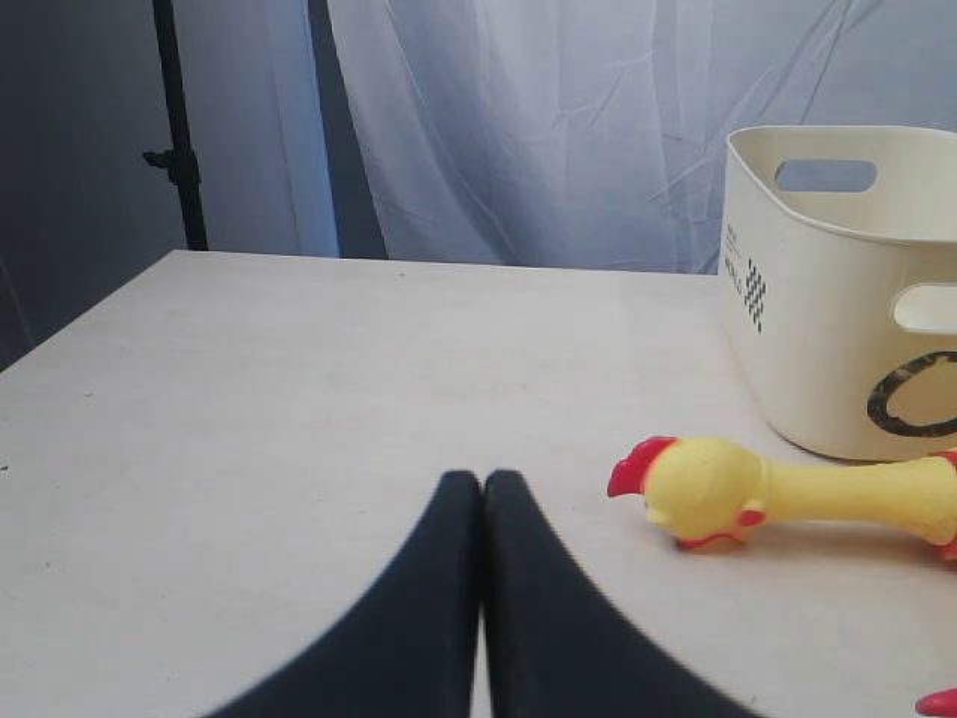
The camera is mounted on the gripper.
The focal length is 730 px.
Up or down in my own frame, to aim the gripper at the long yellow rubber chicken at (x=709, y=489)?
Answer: down
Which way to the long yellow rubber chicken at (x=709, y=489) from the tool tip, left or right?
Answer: right
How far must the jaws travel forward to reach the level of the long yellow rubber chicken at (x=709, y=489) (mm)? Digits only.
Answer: 200
